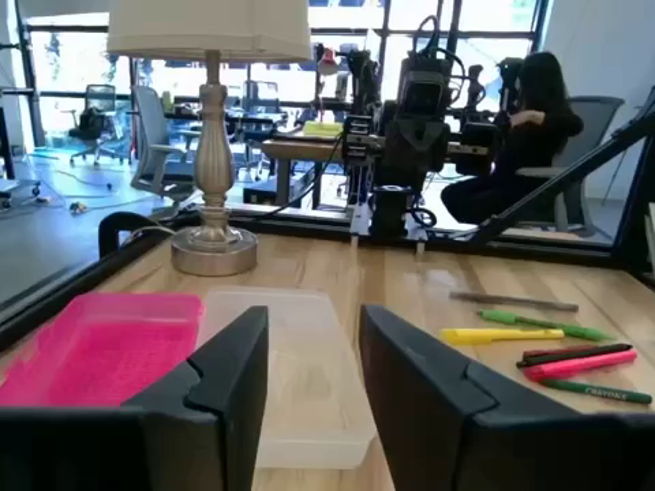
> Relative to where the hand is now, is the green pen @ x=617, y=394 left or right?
right
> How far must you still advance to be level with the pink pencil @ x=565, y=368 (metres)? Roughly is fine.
0.25
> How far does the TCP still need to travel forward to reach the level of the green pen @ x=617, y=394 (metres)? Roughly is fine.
0.22
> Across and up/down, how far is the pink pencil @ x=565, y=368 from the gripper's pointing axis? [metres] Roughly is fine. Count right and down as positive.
0.26, 0.19
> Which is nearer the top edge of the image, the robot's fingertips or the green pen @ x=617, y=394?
the robot's fingertips
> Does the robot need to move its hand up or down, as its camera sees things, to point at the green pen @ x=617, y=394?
down
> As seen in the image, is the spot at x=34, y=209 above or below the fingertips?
above
